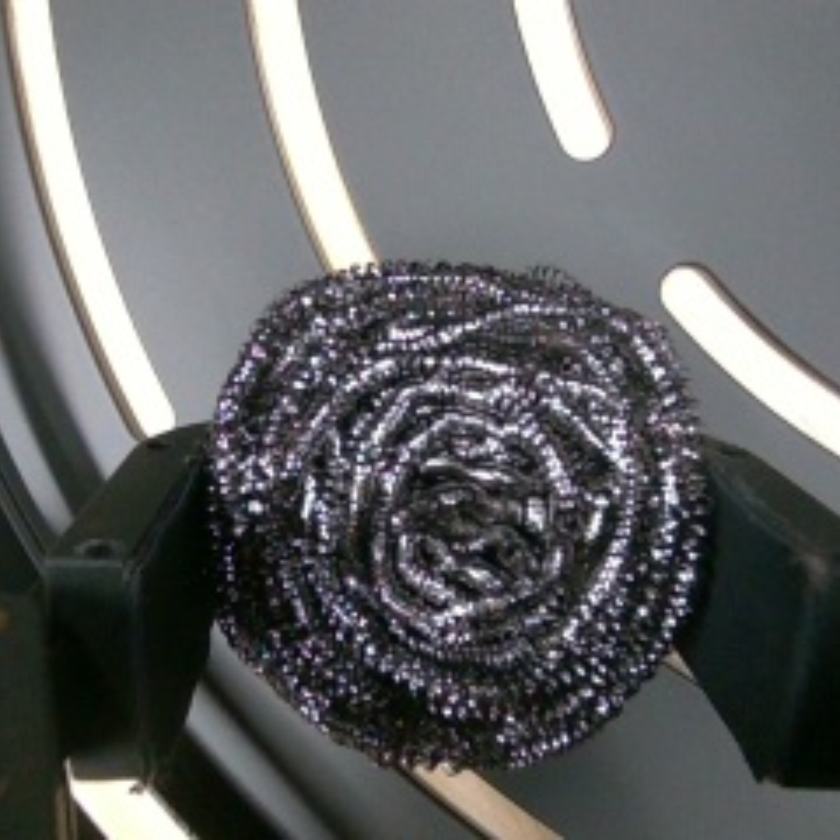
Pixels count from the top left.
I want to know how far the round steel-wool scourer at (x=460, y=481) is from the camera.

That's 79 mm.

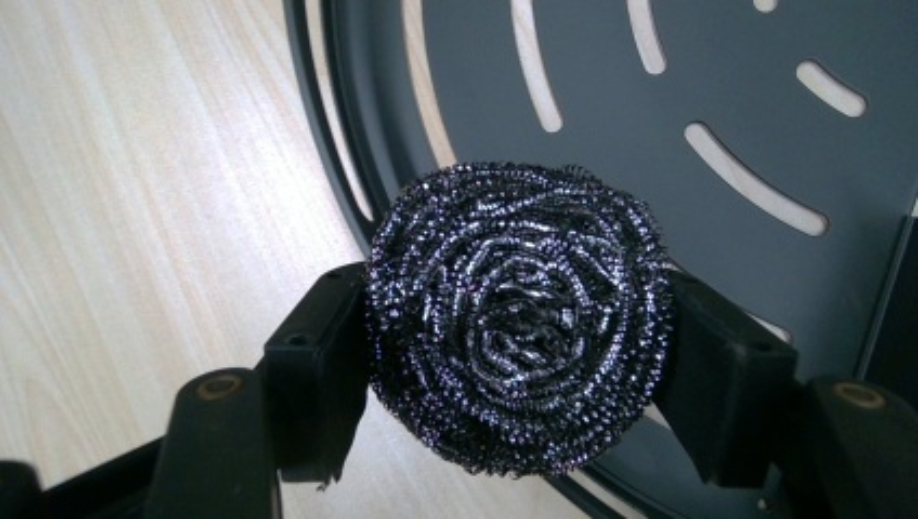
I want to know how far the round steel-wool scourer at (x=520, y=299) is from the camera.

That's 79 mm.

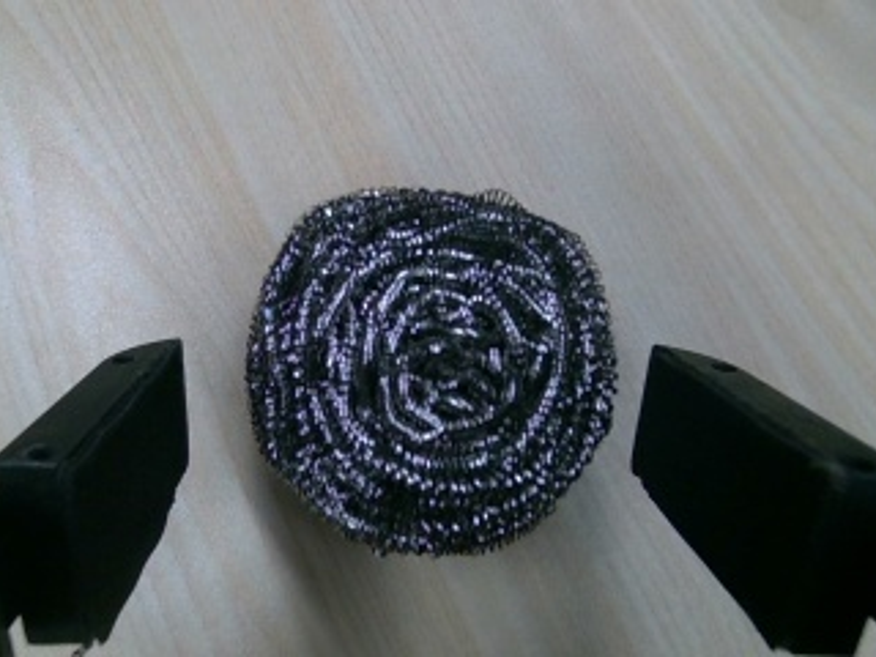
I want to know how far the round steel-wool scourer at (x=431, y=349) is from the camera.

That's 87 mm.

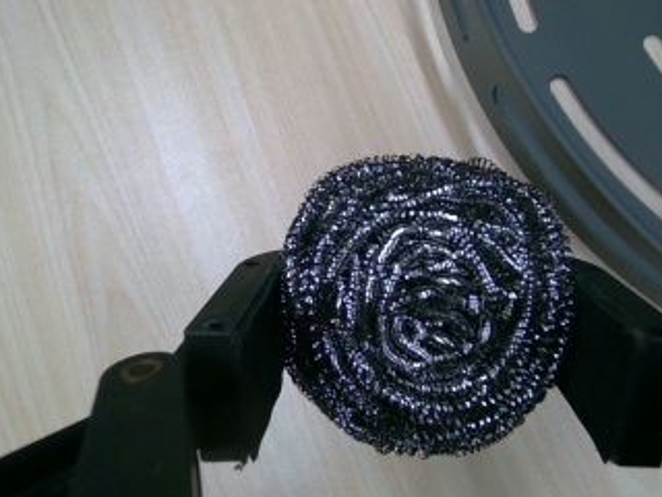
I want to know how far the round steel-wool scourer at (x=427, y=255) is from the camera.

That's 79 mm.

